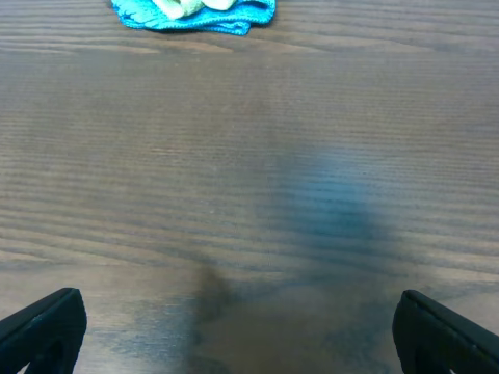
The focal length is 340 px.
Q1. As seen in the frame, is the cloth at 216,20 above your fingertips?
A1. yes

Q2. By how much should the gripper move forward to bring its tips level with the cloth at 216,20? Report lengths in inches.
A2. 9 in

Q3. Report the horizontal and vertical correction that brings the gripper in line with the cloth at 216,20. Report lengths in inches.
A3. 1 in left, 3 in up

